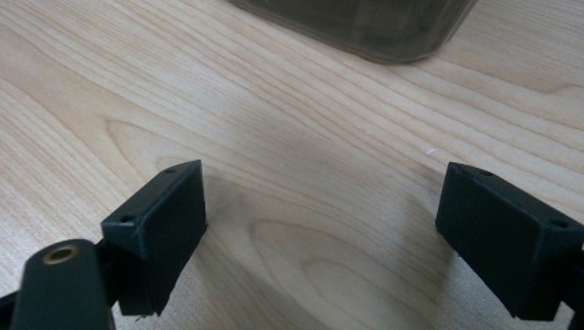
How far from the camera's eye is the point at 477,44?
142 mm

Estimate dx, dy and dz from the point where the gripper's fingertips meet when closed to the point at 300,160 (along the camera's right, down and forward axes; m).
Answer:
(-0.005, -0.008, 0.000)

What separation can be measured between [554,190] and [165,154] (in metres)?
0.143

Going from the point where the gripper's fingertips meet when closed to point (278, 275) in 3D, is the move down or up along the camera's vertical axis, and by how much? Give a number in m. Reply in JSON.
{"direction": "down", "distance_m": 0.028}

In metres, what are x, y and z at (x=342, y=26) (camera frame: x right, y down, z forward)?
(0.023, -0.063, 0.137)

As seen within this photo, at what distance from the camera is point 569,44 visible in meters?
0.141

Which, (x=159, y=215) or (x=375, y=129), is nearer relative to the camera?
(x=159, y=215)

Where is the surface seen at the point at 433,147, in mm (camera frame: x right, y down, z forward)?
(55, -7, 115)

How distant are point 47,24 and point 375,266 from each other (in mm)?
191

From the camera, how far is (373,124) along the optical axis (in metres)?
0.120

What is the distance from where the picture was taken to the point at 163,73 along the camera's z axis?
0.134 metres

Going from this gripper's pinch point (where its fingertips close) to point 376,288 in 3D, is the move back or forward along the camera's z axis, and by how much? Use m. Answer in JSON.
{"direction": "back", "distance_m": 0.021}

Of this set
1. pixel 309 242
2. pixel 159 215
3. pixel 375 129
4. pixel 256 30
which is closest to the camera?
pixel 159 215

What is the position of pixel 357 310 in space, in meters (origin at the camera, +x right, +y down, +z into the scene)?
(0.020, 0.043, 0.089)

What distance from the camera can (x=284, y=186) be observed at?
10.8 cm

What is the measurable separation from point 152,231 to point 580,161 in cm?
14.7

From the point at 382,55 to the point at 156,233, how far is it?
4.71 inches

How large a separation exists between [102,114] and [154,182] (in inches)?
2.78

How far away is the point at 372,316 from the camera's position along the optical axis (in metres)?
0.088

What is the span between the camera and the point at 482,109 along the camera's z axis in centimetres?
12.4

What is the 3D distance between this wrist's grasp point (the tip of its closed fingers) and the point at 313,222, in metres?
0.017

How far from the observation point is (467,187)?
3.08 inches

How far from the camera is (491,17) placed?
15.2cm

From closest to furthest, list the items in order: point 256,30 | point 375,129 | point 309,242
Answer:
point 309,242, point 375,129, point 256,30

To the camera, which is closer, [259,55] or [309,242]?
[309,242]

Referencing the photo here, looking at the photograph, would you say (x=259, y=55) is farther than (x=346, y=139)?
Yes

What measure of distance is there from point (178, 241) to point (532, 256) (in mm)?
77
